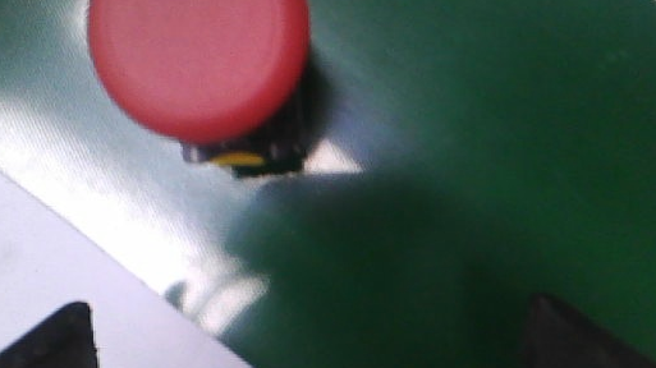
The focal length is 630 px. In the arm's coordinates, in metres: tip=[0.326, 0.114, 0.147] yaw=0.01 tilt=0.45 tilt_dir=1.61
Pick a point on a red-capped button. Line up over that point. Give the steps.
Red-capped button: pixel (200, 12)
Spot straight below the gripper: (324, 308)
Error right in the image ≈ -0.017 m
Error up in the image ≈ 0.055 m
Image right, in the arm's axes = (cos(yaw), sin(yaw)) = (cos(0.01), sin(0.01)) = (1.000, 0.010)
Image up, in the arm's axes = (-sin(yaw), cos(yaw)) = (-0.010, 1.000)
Move = error right × image right + error up × image up = -0.017 × (1.000, 0.010) + 0.055 × (-0.010, 1.000) = (-0.018, 0.055) m
Goal = tip + move = (0.326, 0.114) + (-0.018, 0.055) = (0.308, 0.169) m
Distance to move = √((-0.018)² + 0.055²) = 0.058 m
Already lined up (within 0.02 m)? 0.058 ≥ 0.02, so no
